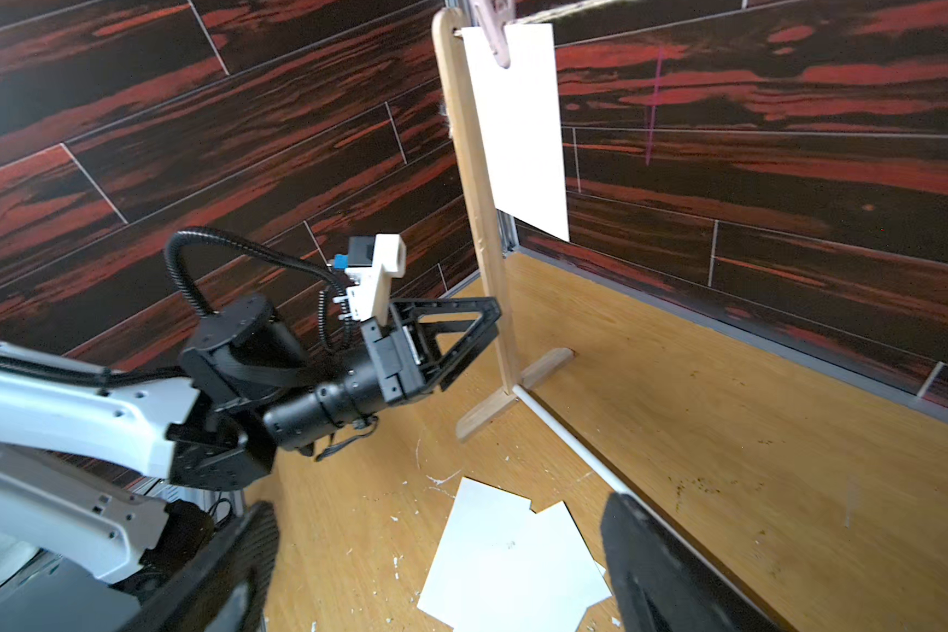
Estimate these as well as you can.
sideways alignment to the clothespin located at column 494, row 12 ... Right: 3.8 centimetres
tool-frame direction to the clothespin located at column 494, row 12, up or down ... Up
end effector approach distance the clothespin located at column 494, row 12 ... 24.1 centimetres
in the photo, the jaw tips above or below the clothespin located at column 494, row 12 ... Below
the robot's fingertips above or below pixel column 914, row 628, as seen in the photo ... Above
